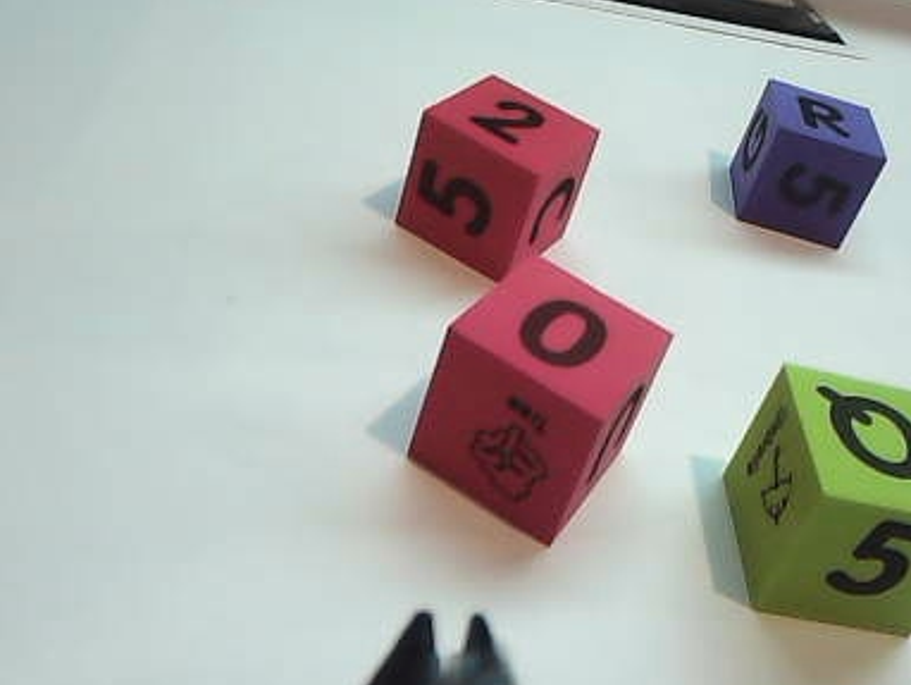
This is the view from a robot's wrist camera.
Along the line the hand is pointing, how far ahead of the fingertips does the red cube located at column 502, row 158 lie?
Roughly 10.9 inches.
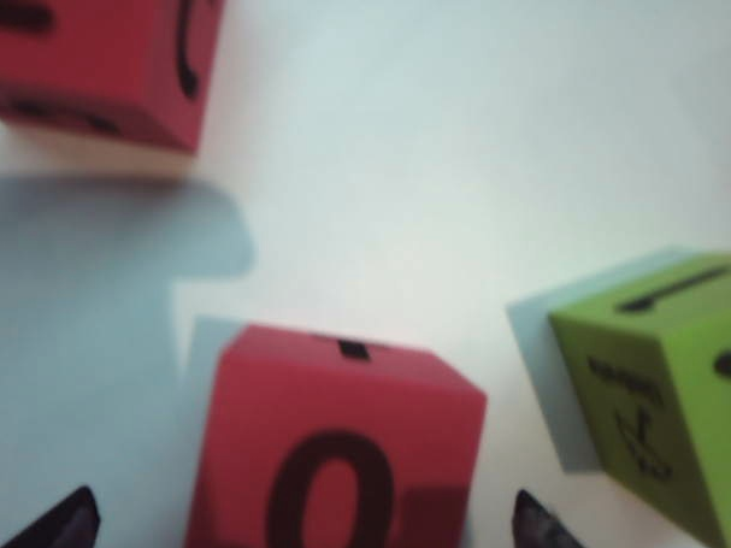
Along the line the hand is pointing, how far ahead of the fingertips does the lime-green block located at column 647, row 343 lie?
Roughly 1.1 inches.
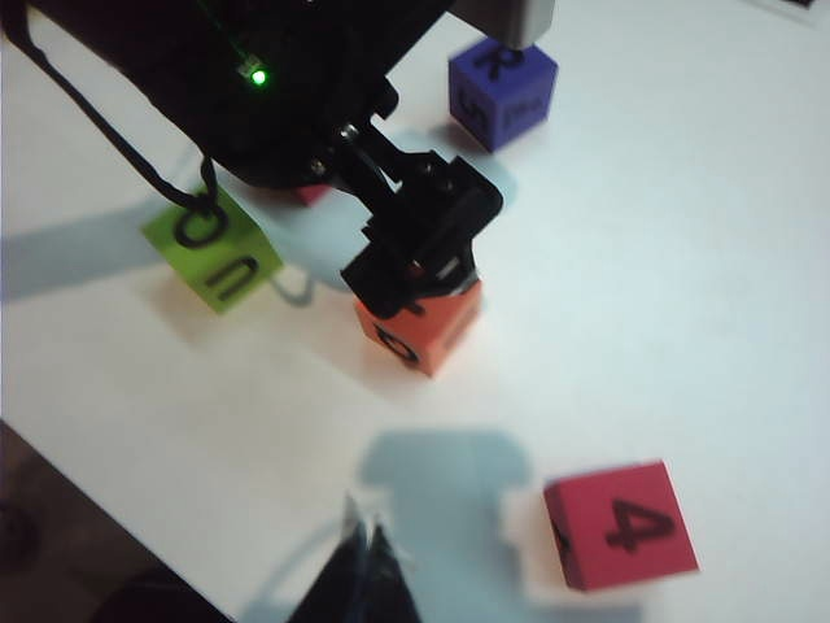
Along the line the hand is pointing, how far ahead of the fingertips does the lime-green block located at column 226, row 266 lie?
Roughly 9.4 inches.
